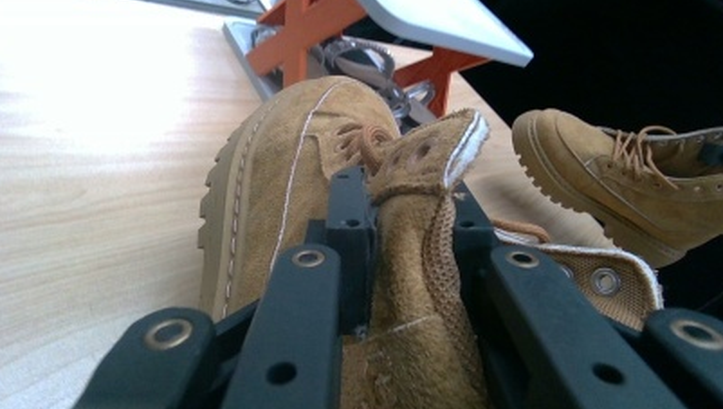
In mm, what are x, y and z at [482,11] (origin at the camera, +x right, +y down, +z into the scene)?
(143, -228, 458)

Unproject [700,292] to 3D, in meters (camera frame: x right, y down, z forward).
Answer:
(0.954, 0.249, 1.075)

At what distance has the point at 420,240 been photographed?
0.292ft

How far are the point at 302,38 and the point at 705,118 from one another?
1.211 metres

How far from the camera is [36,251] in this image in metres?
0.236

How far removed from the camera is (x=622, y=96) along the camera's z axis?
1.197 meters

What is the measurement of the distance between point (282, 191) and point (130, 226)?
18.0 cm

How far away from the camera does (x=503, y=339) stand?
0.240ft

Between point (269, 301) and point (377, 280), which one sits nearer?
point (269, 301)

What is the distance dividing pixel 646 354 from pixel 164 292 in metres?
0.263

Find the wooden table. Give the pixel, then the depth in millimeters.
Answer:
[83,152], 292 millimeters

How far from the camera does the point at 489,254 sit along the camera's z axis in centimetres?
7.8

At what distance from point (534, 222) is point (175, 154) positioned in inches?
18.58

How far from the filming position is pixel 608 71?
1.222m

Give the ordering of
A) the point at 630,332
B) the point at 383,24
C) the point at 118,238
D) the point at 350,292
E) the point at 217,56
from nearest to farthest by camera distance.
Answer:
the point at 630,332 → the point at 350,292 → the point at 118,238 → the point at 383,24 → the point at 217,56

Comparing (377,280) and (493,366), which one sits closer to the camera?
(493,366)

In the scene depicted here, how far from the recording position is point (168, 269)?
26.7cm

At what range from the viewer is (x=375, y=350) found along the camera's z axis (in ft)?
0.274
